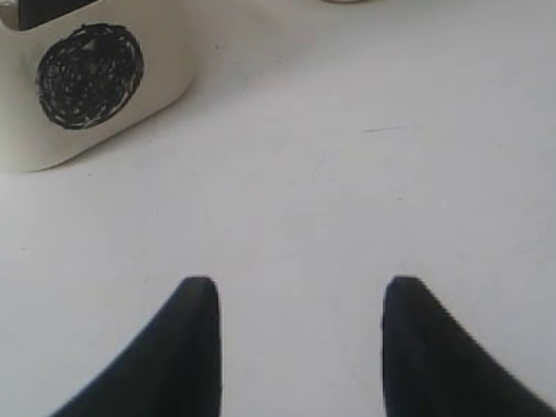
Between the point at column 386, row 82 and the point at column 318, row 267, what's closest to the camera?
point at column 318, row 267
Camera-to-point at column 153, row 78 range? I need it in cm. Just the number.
44.2
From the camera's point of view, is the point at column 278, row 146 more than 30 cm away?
Yes
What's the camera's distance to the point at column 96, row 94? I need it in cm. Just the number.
42.0
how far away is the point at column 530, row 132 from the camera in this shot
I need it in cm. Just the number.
38.7
